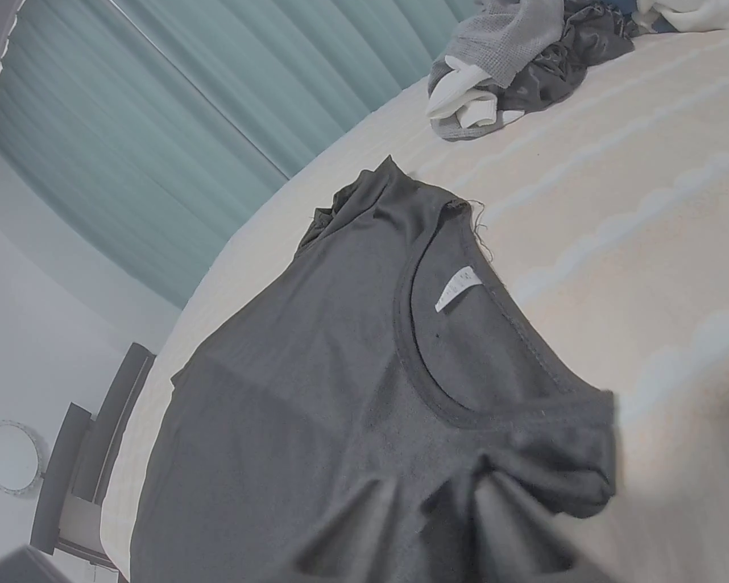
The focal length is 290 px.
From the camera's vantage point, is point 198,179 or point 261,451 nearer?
point 261,451

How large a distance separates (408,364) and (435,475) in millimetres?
64

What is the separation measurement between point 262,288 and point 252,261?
228 millimetres

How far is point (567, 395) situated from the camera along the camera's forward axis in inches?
3.54

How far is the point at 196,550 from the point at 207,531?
0.029 m

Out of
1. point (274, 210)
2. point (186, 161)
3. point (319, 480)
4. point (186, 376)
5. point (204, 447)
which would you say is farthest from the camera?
point (186, 161)

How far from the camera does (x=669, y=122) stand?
0.122 m

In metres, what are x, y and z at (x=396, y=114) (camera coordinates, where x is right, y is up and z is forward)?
(0.067, 0.470, 0.722)

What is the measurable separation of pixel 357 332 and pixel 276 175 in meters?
1.715

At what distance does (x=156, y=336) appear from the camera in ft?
7.401

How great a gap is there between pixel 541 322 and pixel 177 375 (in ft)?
2.132

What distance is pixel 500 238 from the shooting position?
0.567ft

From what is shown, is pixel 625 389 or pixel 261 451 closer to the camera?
pixel 625 389

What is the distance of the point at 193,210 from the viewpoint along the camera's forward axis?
1.873m

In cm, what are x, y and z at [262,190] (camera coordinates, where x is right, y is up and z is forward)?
(-62.7, 61.0, 176.1)

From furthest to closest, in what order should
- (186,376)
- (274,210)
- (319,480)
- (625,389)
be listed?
(274,210), (186,376), (319,480), (625,389)

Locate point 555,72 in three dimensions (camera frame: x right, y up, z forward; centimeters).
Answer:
(17.6, 22.6, 21.7)

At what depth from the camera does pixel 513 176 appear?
205 millimetres

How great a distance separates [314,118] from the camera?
145.7cm

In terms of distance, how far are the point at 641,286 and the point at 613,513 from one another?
0.306 ft

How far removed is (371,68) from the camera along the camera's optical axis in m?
1.264

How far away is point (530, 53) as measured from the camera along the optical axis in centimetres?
21.6

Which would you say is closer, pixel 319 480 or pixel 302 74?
pixel 319 480
